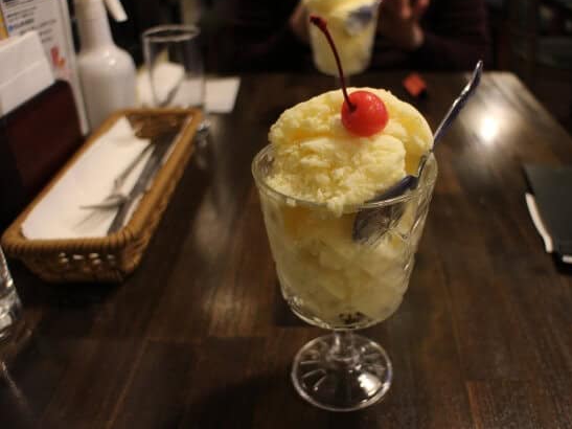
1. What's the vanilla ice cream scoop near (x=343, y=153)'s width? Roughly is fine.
75 mm
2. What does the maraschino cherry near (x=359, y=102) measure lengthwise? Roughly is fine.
62 mm
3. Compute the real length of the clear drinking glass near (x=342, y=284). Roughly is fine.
134 mm
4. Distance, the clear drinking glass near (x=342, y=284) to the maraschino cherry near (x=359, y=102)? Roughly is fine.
87 mm
